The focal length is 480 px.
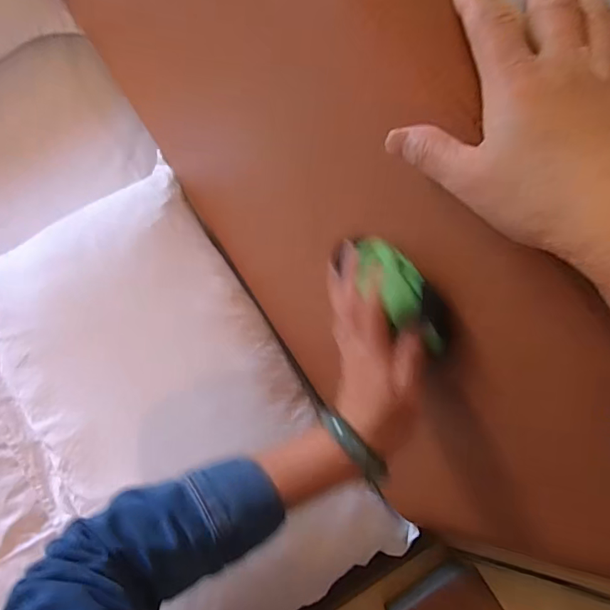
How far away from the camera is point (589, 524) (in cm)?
34.4

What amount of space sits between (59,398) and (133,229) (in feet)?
0.898

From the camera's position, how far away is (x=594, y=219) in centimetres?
21.7

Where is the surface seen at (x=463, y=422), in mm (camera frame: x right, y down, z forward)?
(120, 95, 390)

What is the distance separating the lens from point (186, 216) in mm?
774

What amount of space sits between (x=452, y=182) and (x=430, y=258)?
0.077 meters

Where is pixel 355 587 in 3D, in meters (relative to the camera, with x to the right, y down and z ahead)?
(0.070, 0.419, 0.683)

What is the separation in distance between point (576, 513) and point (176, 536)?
280mm

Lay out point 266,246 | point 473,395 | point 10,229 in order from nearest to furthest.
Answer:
1. point 473,395
2. point 266,246
3. point 10,229

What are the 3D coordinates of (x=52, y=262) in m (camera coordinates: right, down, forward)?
(-0.372, -0.061, 0.676)

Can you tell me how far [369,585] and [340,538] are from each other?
9.8cm

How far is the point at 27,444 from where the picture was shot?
0.660 m

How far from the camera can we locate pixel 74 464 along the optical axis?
62.8 centimetres

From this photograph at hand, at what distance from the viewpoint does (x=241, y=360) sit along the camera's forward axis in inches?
27.04

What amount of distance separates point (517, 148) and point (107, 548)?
33.5 cm

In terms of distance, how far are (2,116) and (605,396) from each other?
108.2cm

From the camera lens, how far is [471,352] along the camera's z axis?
341mm

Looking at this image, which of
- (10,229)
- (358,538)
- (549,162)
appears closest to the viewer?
(549,162)

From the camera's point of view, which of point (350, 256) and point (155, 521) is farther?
point (350, 256)

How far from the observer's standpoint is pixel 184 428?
64.5cm

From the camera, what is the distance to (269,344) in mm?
732
